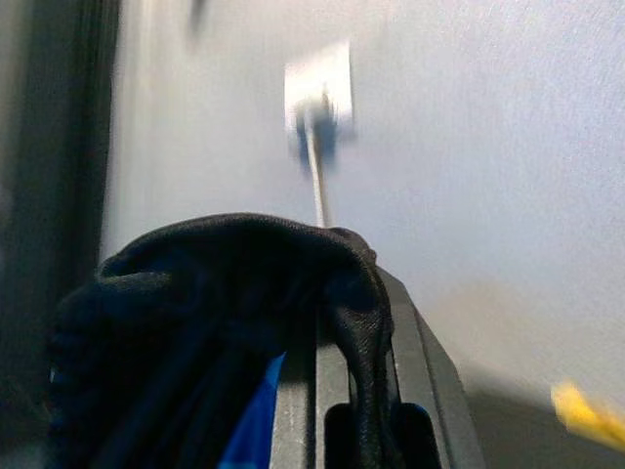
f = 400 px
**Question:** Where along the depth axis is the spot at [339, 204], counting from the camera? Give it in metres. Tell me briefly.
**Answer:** Close to 0.362 metres.

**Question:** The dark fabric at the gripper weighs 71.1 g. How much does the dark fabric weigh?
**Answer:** 71.1 g

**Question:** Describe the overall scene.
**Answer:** A dark, folded piece of fabric hangs over a gripper in front of a pale wall. Behind it, a blurry white plate on the wall has a cord attached. A bit of something yellow shows at the lower right, and a dark vertical shape runs along the left side.

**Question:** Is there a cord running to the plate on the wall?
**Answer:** Yes, a thin light-coloured cord runs up to the plate on the wall.

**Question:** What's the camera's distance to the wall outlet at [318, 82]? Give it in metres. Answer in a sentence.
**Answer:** It's 0.390 metres away.

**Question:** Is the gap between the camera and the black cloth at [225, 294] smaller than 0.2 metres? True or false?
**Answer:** True.

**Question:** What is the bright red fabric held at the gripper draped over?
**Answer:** The fabric is black, not red; it's draped over the gripper.

